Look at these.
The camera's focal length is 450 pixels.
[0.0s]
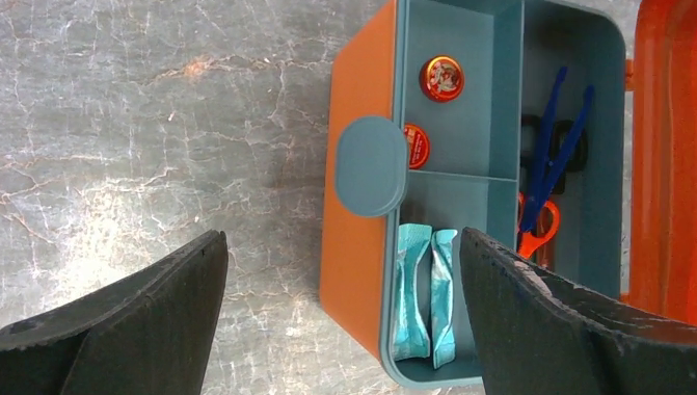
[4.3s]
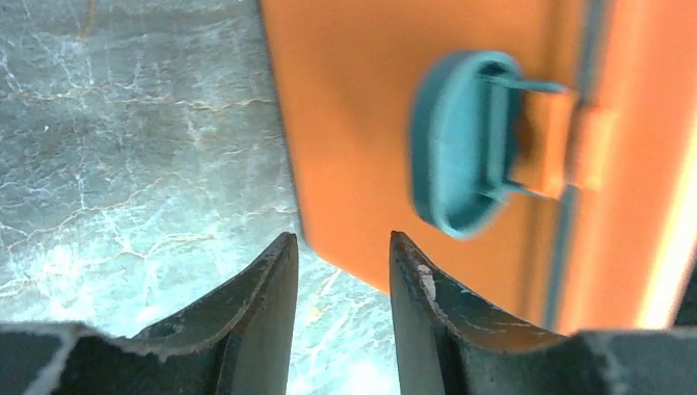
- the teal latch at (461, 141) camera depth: 11.3cm
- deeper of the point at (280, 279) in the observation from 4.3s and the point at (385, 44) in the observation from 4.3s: the point at (385, 44) in the observation from 4.3s
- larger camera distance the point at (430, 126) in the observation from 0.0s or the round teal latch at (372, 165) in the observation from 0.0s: the point at (430, 126) in the observation from 0.0s
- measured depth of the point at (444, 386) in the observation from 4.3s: 6.5cm
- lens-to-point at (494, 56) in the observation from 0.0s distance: 26.4cm
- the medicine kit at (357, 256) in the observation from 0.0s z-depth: 25.1cm
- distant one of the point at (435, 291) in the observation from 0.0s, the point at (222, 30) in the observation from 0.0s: the point at (222, 30) in the observation from 0.0s
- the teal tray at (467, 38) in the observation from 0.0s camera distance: 26.0cm
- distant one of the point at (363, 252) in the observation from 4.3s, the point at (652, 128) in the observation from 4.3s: the point at (363, 252) in the observation from 4.3s
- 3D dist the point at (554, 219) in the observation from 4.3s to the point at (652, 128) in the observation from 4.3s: 3.6cm
